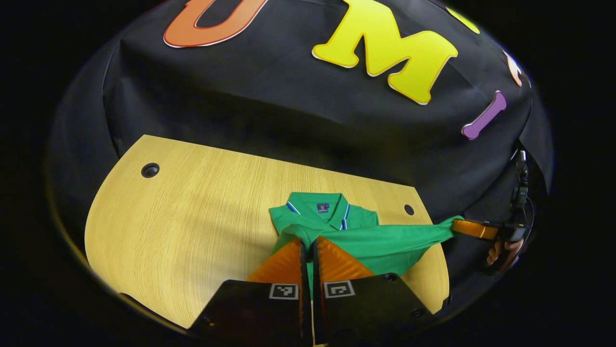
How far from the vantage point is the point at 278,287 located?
0.208ft

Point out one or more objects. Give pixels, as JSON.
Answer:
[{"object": "green polo shirt", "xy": [332, 214]}, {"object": "hem", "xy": [404, 235]}, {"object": "wooden table", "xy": [192, 217]}]
